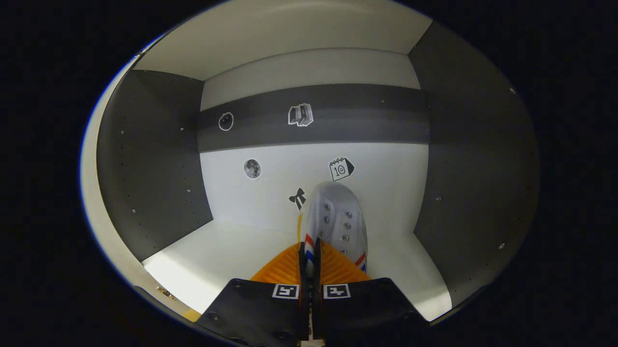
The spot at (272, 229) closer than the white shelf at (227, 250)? no
